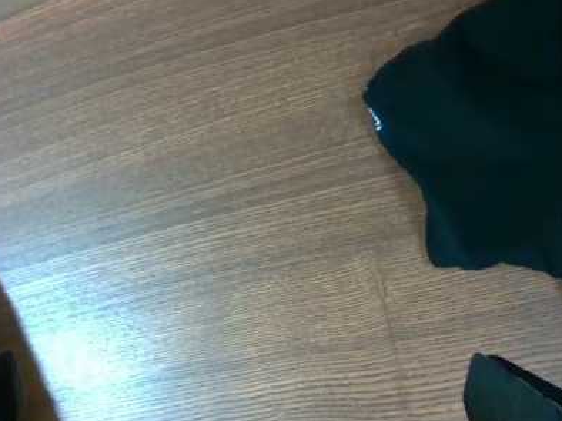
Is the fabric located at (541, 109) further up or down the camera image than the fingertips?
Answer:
Up
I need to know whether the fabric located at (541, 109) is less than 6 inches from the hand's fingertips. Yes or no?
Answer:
No
